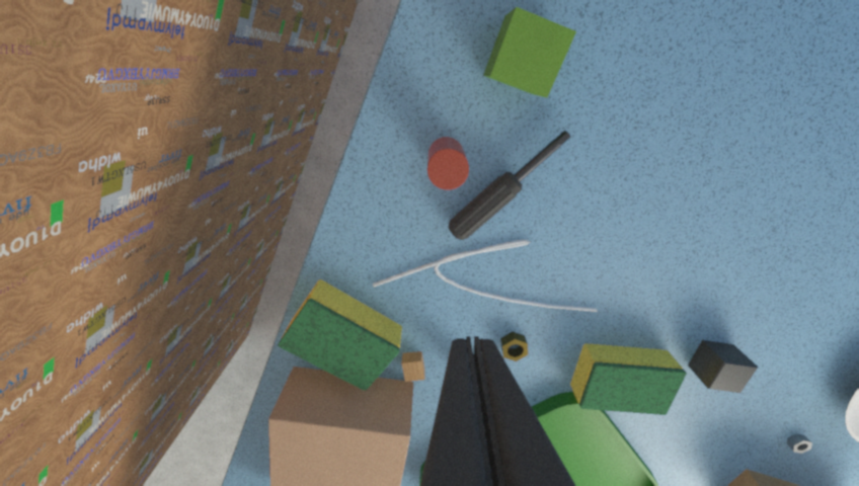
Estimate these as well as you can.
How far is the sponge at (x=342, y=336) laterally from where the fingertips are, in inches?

left by 3.6 inches

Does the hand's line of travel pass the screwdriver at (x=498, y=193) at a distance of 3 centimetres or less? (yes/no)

no

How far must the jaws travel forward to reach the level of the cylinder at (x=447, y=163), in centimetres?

19.4 centimetres

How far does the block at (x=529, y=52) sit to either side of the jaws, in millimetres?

right by 54 millimetres

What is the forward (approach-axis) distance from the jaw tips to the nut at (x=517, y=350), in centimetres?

24.3 centimetres

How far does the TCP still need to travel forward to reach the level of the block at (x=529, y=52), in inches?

8.0 inches

